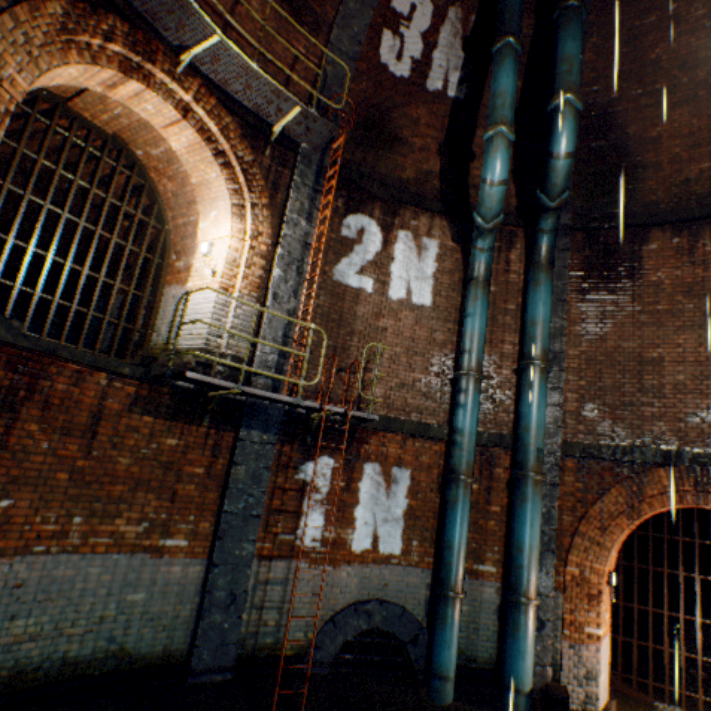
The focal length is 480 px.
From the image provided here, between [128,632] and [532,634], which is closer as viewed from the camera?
[128,632]

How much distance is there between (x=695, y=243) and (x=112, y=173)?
38.8 ft

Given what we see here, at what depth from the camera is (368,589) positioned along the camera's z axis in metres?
8.62

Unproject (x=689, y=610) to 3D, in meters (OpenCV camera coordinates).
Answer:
(13.39, 10.21, 17.76)

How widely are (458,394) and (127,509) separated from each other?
5852 millimetres

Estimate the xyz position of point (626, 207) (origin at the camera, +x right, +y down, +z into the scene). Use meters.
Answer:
(5.97, -3.23, 9.98)

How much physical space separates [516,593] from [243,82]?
32.7 ft

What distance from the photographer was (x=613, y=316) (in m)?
9.46

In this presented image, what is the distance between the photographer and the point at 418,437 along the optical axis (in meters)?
9.40

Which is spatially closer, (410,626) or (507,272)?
(410,626)

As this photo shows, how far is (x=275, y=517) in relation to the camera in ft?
27.5

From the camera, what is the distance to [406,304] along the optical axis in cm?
1002

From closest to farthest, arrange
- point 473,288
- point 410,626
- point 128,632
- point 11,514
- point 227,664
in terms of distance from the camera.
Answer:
point 11,514 → point 128,632 → point 227,664 → point 410,626 → point 473,288

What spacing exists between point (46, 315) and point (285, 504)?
5.43 metres

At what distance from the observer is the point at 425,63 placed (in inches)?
423

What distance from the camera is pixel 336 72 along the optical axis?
9.96 meters

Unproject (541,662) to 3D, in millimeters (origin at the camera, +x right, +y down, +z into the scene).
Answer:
(3281, 5384, 8004)

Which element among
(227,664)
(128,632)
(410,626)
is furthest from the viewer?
(410,626)

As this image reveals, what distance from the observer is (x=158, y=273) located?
10.8 meters

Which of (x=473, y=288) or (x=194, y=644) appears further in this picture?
(x=473, y=288)

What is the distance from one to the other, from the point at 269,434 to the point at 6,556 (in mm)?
3659

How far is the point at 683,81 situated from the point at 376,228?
7.27 meters

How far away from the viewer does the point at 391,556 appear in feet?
28.9
